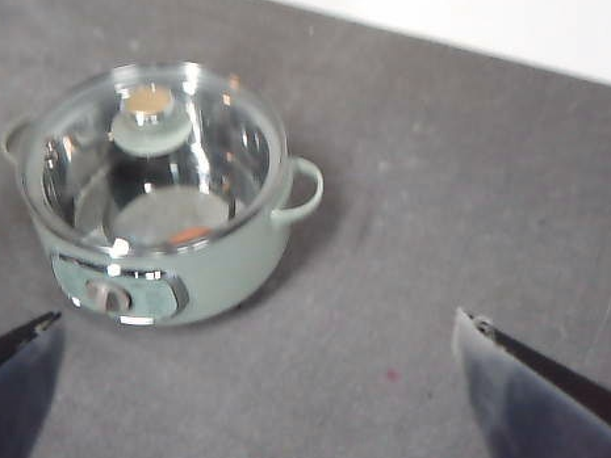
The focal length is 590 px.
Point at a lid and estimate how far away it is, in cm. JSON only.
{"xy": [146, 179], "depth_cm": 63.9}
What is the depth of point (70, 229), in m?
0.49
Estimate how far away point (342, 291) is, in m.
0.60
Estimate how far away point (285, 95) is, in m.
0.78
